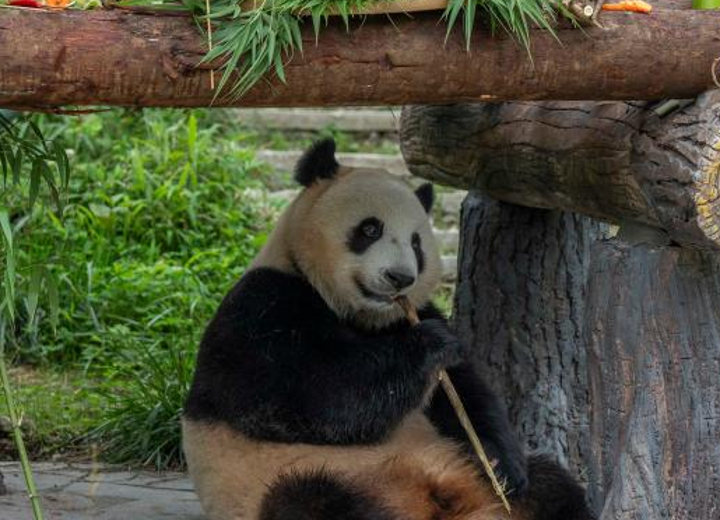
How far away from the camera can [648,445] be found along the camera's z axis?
8.18m

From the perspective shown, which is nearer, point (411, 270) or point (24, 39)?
point (24, 39)

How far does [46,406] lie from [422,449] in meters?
3.84

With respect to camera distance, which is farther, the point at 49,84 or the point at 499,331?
the point at 499,331

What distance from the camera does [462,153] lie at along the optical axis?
10168 mm

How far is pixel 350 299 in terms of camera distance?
28.8 feet

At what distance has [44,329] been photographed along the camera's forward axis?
45.2 feet

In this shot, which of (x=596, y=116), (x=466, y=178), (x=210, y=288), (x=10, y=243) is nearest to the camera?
(x=10, y=243)

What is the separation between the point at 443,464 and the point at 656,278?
3.03 feet

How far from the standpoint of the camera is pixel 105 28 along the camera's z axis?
732 centimetres

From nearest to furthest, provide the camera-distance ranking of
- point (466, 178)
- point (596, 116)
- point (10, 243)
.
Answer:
point (10, 243) → point (596, 116) → point (466, 178)

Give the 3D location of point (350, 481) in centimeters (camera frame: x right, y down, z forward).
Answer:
(-3, 57, 842)

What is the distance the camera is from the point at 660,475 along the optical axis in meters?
8.18

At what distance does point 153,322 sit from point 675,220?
568cm

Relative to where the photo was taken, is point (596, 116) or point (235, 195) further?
point (235, 195)

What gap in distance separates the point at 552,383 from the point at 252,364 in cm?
186

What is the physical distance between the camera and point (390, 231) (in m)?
8.79

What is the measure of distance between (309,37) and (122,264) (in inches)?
264

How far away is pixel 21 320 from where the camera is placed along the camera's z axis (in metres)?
13.7

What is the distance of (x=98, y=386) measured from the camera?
12.8 meters

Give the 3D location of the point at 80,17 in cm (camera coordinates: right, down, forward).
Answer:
(-63, -54, 731)

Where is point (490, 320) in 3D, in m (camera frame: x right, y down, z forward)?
(0.41, 0.19, 10.48)

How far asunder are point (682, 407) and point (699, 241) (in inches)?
29.9
